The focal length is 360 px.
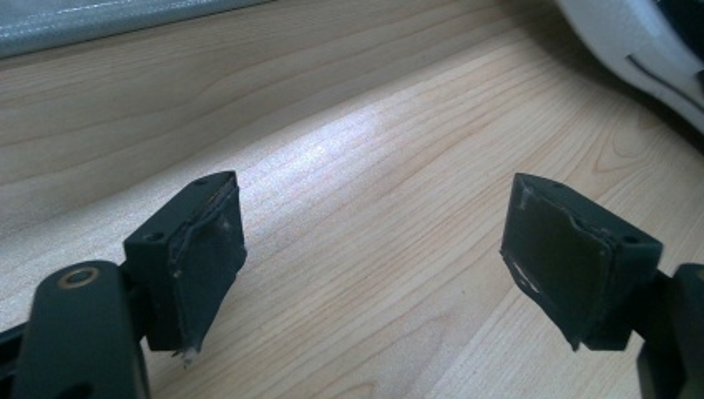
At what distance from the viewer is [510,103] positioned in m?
0.204

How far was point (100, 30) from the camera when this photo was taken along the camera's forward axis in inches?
5.12

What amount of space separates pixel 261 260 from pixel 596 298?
96mm

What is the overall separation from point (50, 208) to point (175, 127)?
0.149ft

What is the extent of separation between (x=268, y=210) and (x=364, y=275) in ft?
0.142

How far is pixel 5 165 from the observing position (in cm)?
10.8

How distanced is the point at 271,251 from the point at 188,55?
3.36 inches

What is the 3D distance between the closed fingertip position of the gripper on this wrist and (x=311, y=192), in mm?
39

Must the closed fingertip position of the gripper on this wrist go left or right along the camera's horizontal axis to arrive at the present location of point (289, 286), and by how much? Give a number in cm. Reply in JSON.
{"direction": "left", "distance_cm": 2.6}

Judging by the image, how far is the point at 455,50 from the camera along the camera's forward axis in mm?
204

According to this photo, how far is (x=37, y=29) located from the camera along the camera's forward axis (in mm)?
119

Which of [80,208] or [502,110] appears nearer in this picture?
[80,208]

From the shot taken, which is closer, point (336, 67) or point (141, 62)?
point (141, 62)

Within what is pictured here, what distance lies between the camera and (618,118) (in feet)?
0.788

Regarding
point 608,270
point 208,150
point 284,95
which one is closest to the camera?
point 608,270

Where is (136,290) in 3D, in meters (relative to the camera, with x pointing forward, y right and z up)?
(0.067, -0.041, -0.017)

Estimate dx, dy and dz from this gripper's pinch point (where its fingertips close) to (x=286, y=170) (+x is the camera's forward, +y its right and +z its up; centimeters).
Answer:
(3.3, -3.0, 0.7)

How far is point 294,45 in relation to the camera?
16.3cm

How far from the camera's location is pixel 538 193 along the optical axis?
0.088 metres

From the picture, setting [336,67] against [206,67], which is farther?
[336,67]

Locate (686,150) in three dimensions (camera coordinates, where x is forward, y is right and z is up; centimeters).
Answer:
(25.8, 24.1, 3.6)

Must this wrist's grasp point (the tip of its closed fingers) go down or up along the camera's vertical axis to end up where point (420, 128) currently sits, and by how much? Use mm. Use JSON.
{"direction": "up", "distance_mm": 29}

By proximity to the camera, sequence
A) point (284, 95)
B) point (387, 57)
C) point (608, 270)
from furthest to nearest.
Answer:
point (387, 57)
point (284, 95)
point (608, 270)

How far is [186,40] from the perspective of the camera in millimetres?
144

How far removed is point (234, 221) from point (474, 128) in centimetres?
13.7

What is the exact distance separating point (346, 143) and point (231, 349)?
9.0 cm

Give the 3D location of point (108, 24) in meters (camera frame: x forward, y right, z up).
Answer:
(0.131, -0.089, 0.064)
